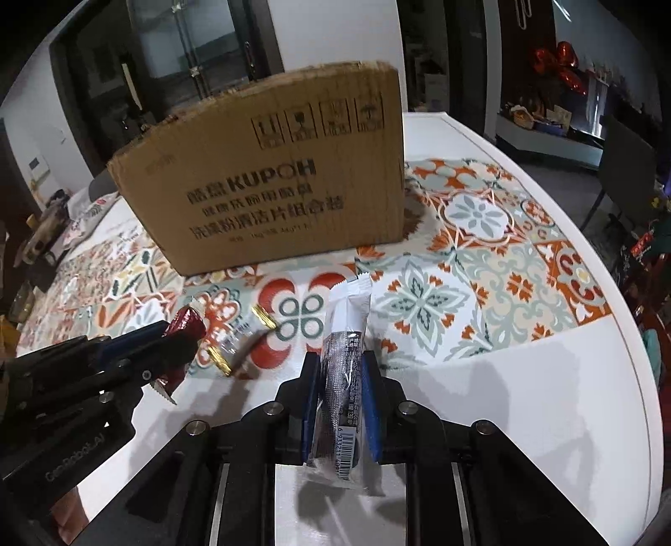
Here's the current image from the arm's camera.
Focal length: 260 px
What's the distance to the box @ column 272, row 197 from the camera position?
about 7.1 inches

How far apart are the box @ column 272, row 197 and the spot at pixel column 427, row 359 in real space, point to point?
about 6.3 inches

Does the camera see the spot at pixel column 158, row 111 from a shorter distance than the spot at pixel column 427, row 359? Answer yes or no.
no

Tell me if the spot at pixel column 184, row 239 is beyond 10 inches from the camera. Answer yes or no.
no

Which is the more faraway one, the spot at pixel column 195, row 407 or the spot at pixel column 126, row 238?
the spot at pixel column 126, row 238

